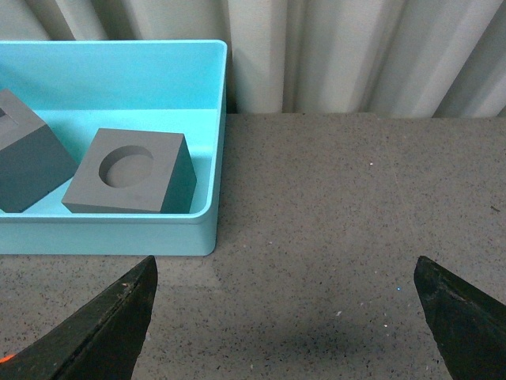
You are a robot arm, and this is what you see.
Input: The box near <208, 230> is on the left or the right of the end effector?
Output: Looks like left.
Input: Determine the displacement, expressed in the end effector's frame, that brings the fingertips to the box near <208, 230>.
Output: Shift 4.8 centimeters left, 9.6 centimeters down and 14.6 centimeters forward.
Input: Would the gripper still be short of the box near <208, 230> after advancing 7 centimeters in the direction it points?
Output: Yes
